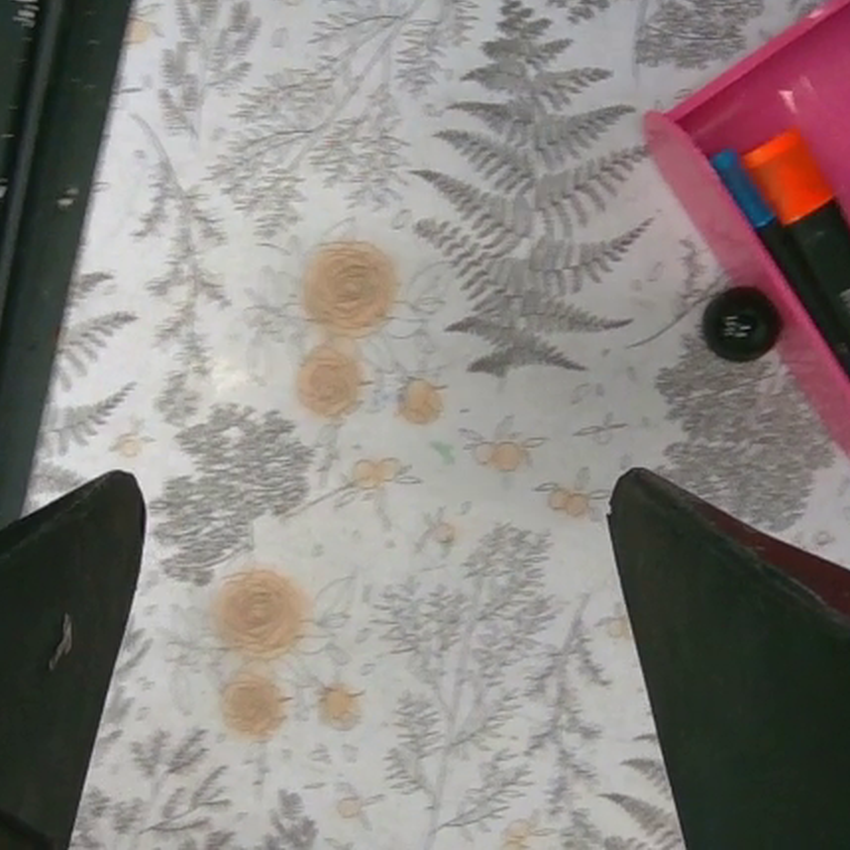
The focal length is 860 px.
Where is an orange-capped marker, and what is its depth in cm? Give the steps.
Location: (783, 167)
Endpoints: (769, 144), (809, 212)
Span in the image = sqrt((809 - 769)**2 + (212 - 144)**2) = 79 px
Actual span ~ 3.1 cm
Distance = focal length * actual span / span in the image = 860 * 3.1 / 79 = 33.7 cm
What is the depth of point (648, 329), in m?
0.36
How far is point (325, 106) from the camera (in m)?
0.36
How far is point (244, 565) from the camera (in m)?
0.37
